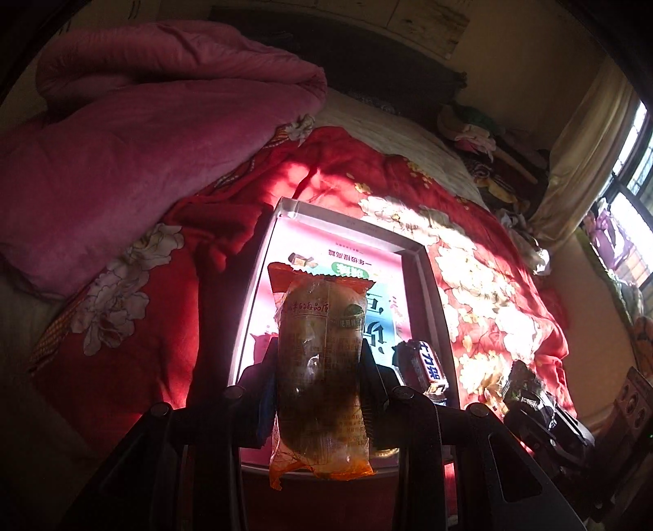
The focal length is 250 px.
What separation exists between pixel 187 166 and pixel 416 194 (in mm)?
491

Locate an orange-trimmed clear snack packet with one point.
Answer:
(320, 368)

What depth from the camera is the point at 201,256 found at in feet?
0.851

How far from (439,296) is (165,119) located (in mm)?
461

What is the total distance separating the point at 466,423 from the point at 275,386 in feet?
0.231

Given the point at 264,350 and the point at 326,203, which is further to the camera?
the point at 326,203

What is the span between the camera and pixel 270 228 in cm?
27.8

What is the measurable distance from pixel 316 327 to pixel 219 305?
0.164 meters

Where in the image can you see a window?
[629,229]

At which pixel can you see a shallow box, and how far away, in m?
(431, 294), 0.315 m

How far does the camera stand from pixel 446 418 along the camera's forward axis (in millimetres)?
66

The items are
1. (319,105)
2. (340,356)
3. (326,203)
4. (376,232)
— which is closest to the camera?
(340,356)

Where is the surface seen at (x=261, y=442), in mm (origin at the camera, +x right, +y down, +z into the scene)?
(-18, 50, 64)

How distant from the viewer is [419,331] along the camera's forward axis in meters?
0.293

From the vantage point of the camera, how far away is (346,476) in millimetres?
81

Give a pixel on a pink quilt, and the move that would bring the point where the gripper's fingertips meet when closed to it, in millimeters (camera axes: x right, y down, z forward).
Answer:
(143, 135), offset (-222, -215, 87)

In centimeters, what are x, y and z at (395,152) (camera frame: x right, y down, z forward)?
(24.9, -42.7, 74.5)

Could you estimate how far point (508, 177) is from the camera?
4.333 feet

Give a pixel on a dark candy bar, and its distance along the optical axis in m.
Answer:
(420, 366), 0.240 m

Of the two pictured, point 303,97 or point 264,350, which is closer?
point 264,350

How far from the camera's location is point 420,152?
0.896m

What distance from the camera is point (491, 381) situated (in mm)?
265
